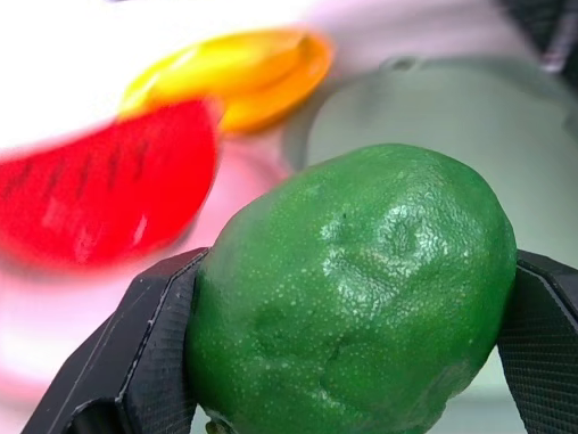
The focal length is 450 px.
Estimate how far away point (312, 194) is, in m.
0.08
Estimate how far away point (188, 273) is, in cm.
8.3
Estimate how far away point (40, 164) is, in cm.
24.8
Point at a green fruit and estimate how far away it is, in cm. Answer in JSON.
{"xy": [353, 291], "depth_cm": 7.0}
